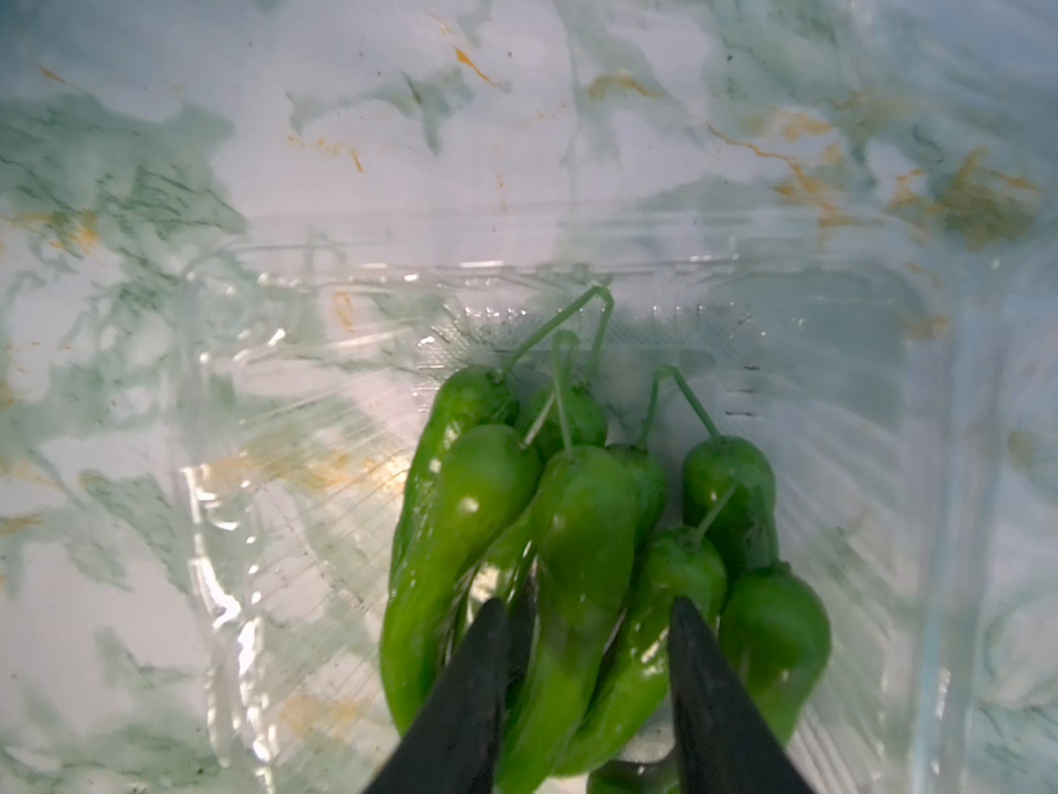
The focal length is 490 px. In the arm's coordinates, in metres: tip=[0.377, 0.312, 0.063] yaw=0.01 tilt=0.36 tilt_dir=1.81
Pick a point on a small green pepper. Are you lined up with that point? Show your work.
Small green pepper: pixel (684, 571)
Going straight down, the gripper lands at: (574, 599)
Offset right in the picture: about 0.024 m
Offset up in the picture: about 0.003 m
Picture right, in the arm's axes = (cos(yaw), sin(yaw)) = (cos(0.01), sin(0.01)) = (1.000, 0.010)
Picture up, in the arm's axes = (-sin(yaw), cos(yaw)) = (-0.010, 1.000)
Move = offset right * picture right + offset up * picture up = 0.024 * (1.000, 0.010) + 0.003 * (-0.010, 1.000) = (0.024, 0.003) m
Target = tip + move = (0.377, 0.312) + (0.024, 0.003) = (0.401, 0.315) m
Length of the move = sqrt(0.024^2 + 0.003^2) = 0.024 m
Lined up (within 0.02 m)? 0.024 >= 0.02, so no
